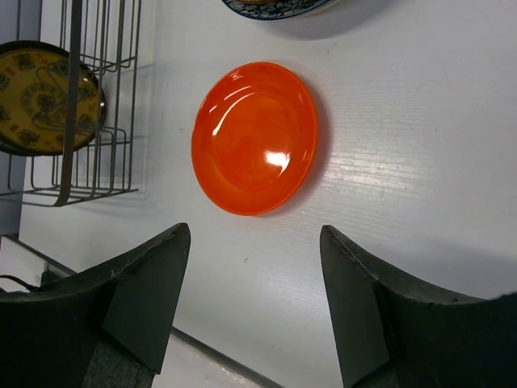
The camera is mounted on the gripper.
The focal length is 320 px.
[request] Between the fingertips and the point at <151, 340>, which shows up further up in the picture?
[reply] the fingertips
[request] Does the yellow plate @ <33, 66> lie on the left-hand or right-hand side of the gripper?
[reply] left
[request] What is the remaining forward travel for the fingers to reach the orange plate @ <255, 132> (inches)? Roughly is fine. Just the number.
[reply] 7
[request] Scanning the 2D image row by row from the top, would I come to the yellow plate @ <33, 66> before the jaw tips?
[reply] yes
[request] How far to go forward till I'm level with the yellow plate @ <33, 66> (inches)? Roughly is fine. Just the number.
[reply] 12
